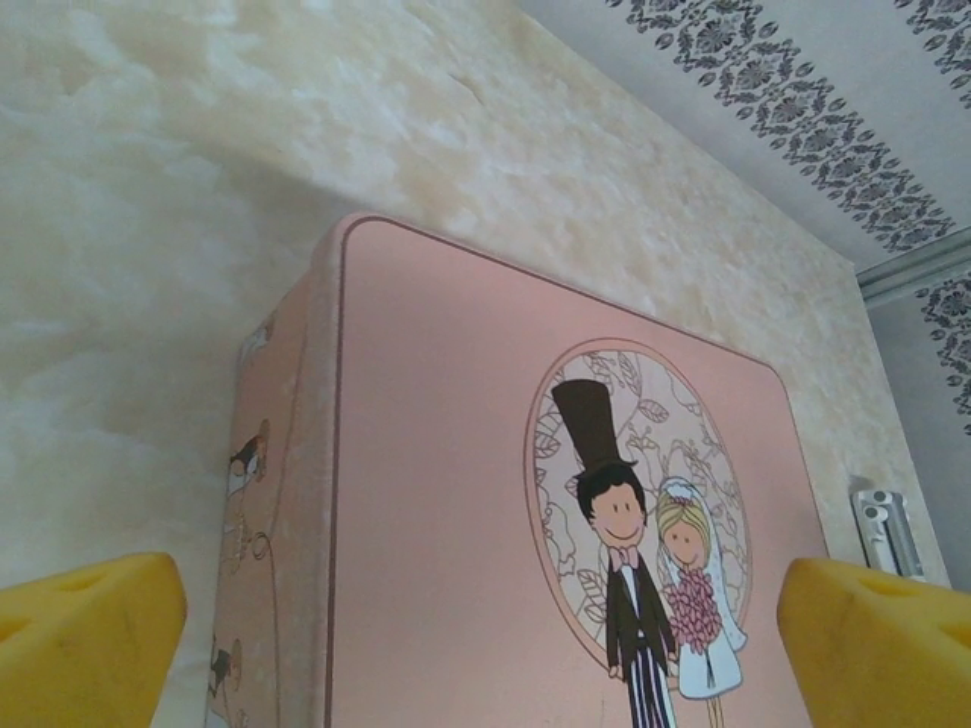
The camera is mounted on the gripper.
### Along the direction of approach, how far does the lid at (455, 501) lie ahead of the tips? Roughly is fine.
5 centimeters along the approach axis.

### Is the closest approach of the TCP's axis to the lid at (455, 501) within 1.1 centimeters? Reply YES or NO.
NO

